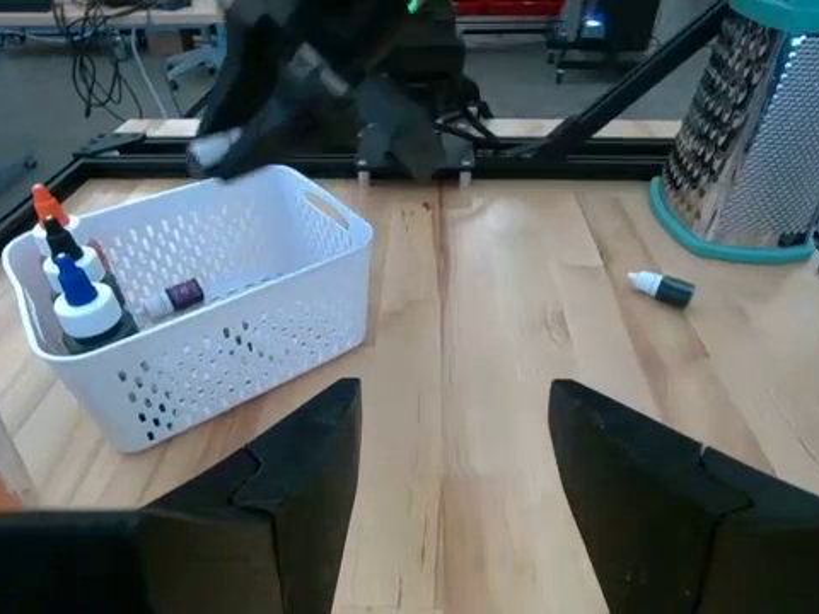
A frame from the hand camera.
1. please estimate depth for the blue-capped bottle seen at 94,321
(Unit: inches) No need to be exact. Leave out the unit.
10
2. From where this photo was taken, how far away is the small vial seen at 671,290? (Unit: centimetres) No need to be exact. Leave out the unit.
41
